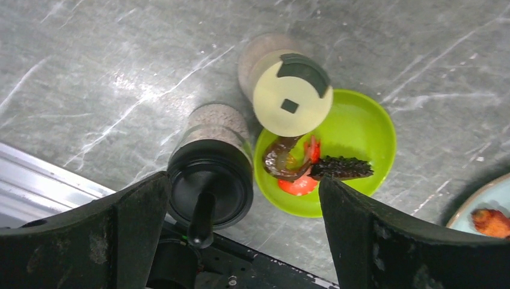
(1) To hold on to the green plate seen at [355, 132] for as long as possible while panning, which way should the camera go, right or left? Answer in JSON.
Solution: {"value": "right"}
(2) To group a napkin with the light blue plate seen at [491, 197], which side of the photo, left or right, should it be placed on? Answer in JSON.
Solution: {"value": "right"}
